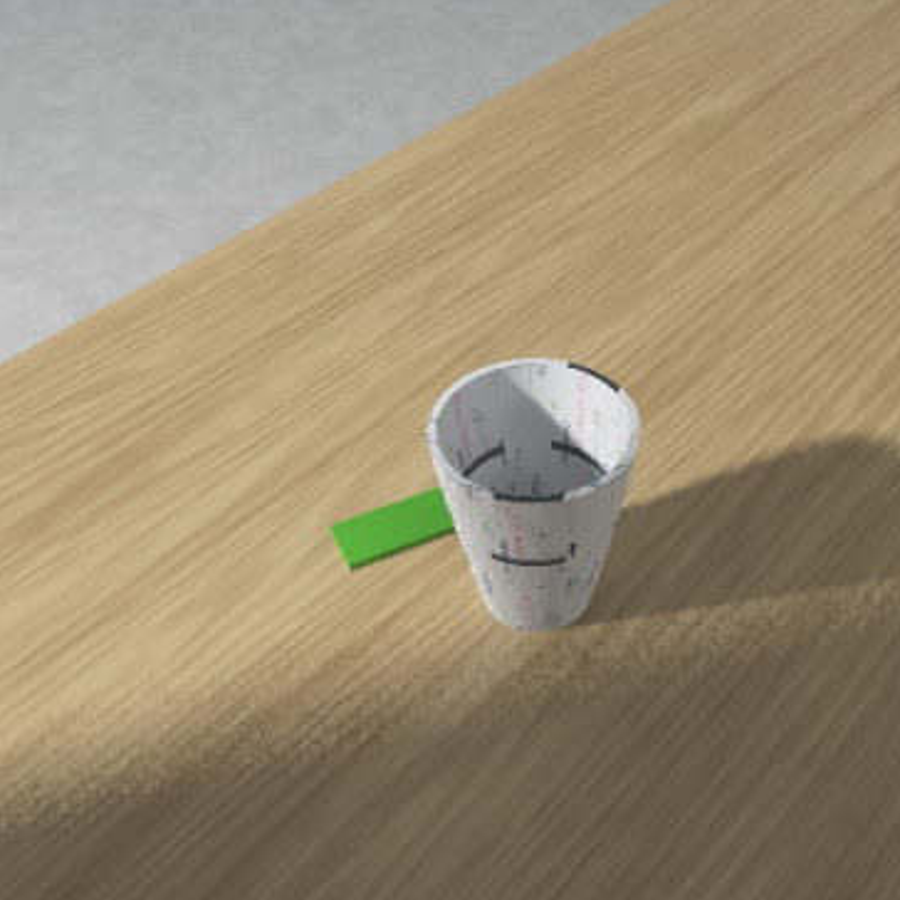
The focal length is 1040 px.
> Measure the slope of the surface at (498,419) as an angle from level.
~82°
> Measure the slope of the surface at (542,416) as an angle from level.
~81°
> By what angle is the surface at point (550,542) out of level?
~81°
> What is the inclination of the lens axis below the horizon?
~44°
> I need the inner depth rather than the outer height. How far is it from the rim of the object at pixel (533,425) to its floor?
~3.1 in
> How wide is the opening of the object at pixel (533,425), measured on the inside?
~2.4 in
